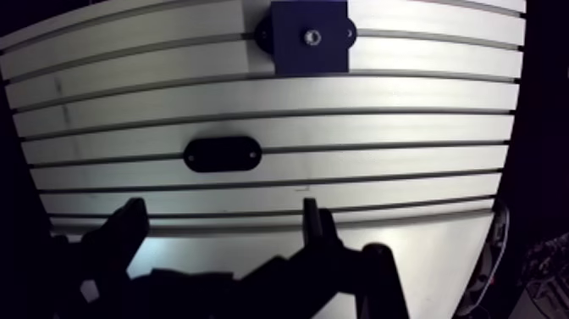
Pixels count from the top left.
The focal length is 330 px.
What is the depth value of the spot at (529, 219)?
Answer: 1.675 metres.
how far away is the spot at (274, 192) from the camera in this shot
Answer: 0.456 metres.
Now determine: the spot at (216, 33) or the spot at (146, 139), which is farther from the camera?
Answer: The spot at (146, 139).
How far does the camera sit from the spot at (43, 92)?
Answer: 0.376 metres.
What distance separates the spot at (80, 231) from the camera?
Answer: 0.486 metres.
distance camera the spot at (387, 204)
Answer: 0.467 metres.
